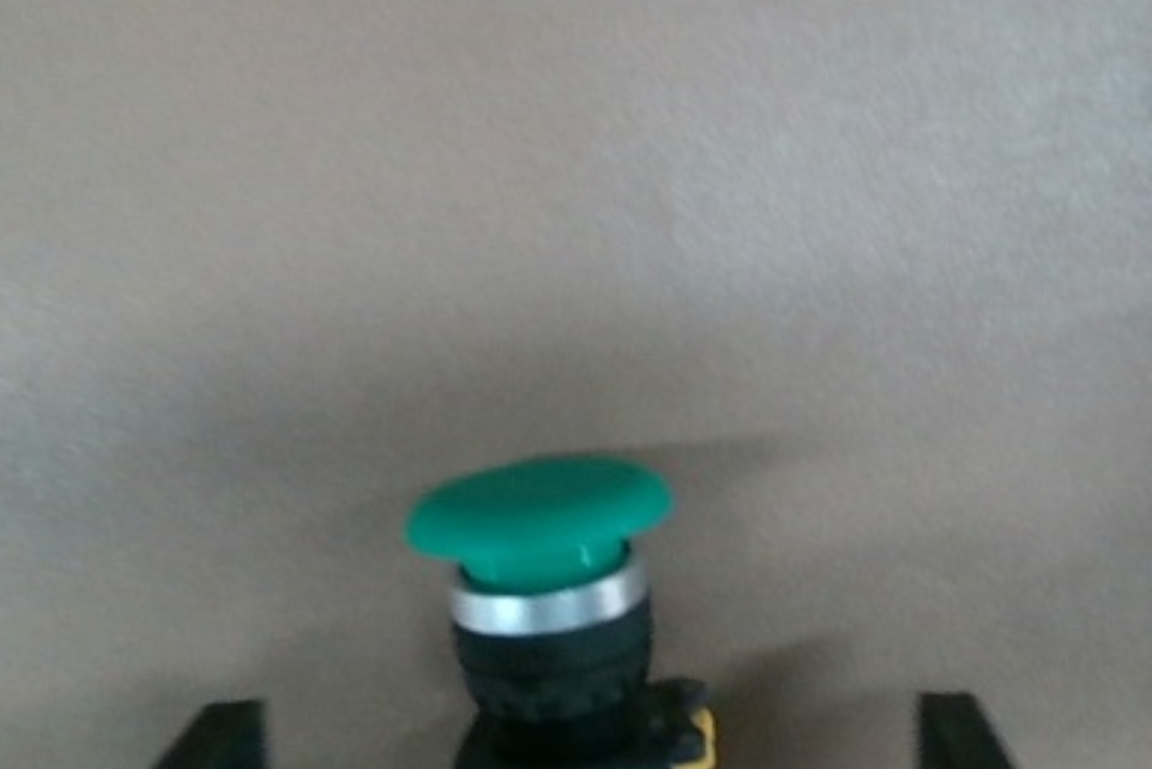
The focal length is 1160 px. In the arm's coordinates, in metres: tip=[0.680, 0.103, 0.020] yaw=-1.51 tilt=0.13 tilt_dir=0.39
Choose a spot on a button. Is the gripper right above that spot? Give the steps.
Button: pixel (549, 734)
Going straight down, the gripper lands at: (592, 722)
Gap right in the image ≈ -0.006 m
Gap up in the image ≈ -0.002 m
Image right, in the arm's axes = (cos(yaw), sin(yaw)) = (cos(-1.51), sin(-1.51)) = (0.061, -0.998)
Image up, in the arm's axes = (-sin(yaw), cos(yaw)) = (0.998, 0.061)
Move = gap right * image right + gap up * image up = -0.006 * (0.061, -0.998) + (-0.002) * (0.998, 0.061) = (-0.002, 0.006) m
Target = tip + move = (0.680, 0.103) + (-0.002, 0.006) = (0.678, 0.109) m
Distance to move = sqrt((-0.002)^2 + 0.006^2) = 0.006 m
Lined up (within 0.02 m)? 0.006 < 0.02, so yes
